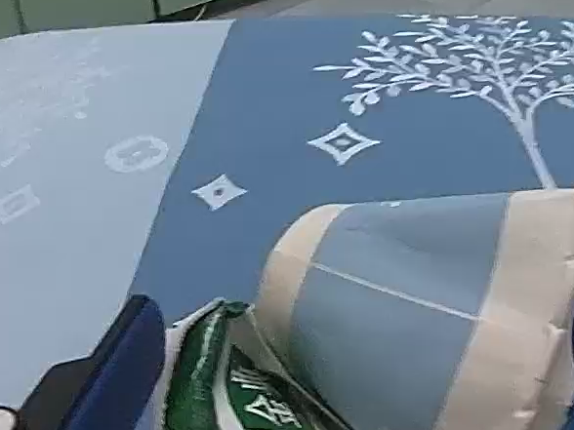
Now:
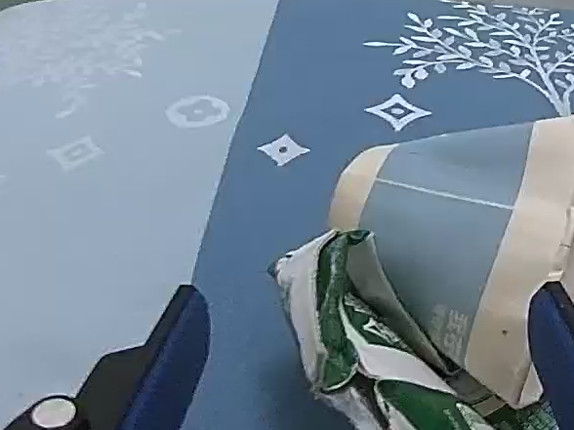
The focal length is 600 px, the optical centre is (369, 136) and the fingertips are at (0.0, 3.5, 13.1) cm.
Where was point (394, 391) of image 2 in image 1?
out of view
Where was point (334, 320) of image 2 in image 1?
[200, 405]
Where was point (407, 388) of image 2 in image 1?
out of view
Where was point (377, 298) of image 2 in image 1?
[273, 373]
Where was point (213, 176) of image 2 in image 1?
[145, 222]
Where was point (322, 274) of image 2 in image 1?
[187, 355]
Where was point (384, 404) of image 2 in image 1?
out of view
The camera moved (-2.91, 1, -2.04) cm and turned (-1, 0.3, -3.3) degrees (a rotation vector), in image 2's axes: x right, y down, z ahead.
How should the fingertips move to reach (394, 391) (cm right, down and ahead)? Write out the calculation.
Same point in image 1: out of view, so can't triangulate
Estimated depth: about 11.8 cm
Right of the camera: about 0.5 cm
Down from the camera: about 5.4 cm
From the fingertips = (right, down, depth) - fingertips = (0.5, 5.4, 11.8) - (0.0, 3.5, 13.1) = (0.5, 1.9, -1.3) cm
Is that point where the fingertips would close? maybe
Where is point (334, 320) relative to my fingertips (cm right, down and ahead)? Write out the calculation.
Same point in image 1: (200, 405)
Lens distortion: too large to triangulate
Estimated depth: about 12.6 cm
Right of the camera: about -0.8 cm
Down from the camera: about 4.0 cm
From the fingertips = (right, down, depth) - fingertips = (-0.8, 4.0, 12.6) - (0.0, 3.5, 13.1) = (-0.8, 0.5, -0.5) cm
Is that point where the fingertips would close? yes
